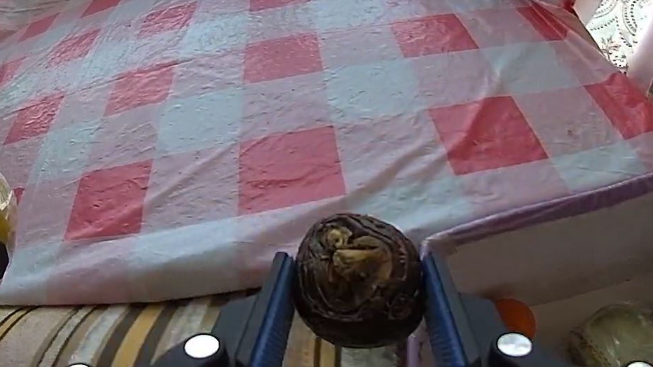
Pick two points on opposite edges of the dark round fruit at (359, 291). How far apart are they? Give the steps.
Real size ~ 3.7 cm
Opposite edges: (359, 215), (359, 347)
Apparent size = 347 - 215 = 132 px
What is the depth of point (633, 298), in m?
0.266
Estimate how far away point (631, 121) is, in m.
0.235
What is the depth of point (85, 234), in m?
0.209
